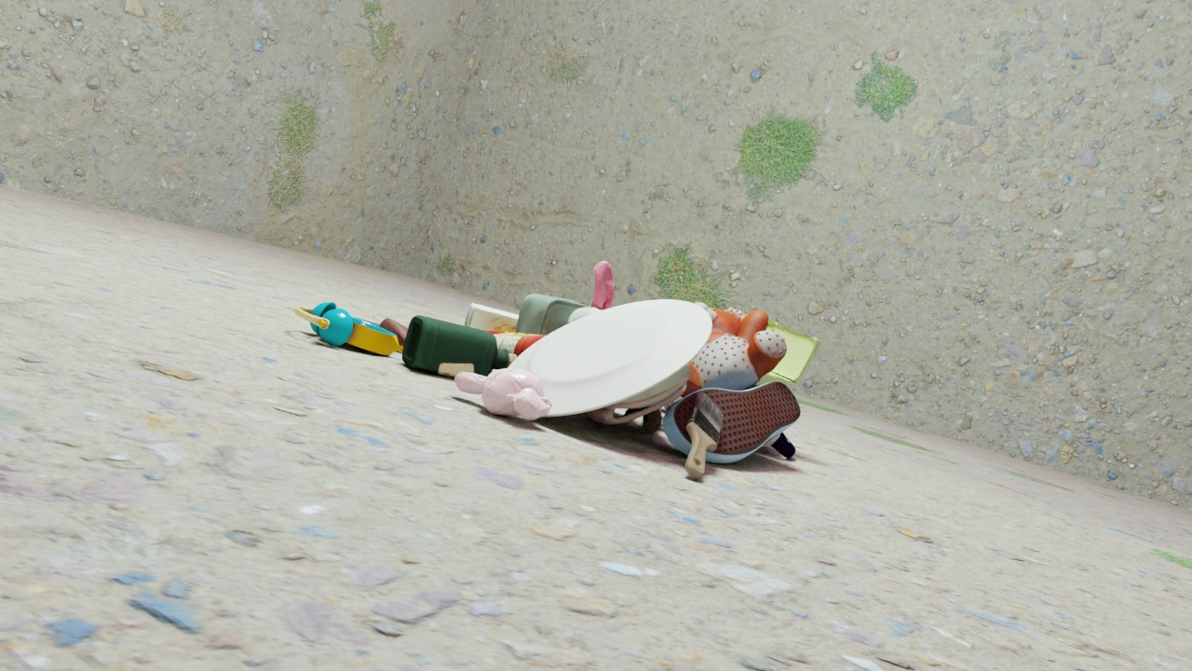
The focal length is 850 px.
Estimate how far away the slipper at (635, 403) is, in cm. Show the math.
Opposite edges: (589, 418), (690, 370)
Physical size parallel to the image plane ≈ 12.6 cm
Apparent size = sqrt((690 - 589)^2 + (418 - 370)^2) = 112 px
Distance = focal length * physical size / apparent size = 850 * 12.6 / 112 = 95.6 cm
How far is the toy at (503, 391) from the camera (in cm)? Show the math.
Opposite edges: (454, 381), (548, 399)
Physical size parallel to the image plane ≈ 9.5 cm
Apparent size = sqrt((548 - 454)^2 + (399 - 381)^2) = 96 px
Distance = focal length * physical size / apparent size = 850 * 9.5 / 96 = 84.1 cm
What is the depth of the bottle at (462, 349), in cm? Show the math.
Opposite edges: (405, 338), (510, 362)
Physical size parallel to the image plane ≈ 12.7 cm
Apparent size = sqrt((510 - 405)^2 + (362 - 338)^2) = 108 px
Distance = focal length * physical size / apparent size = 850 * 12.7 / 108 = 100.0 cm
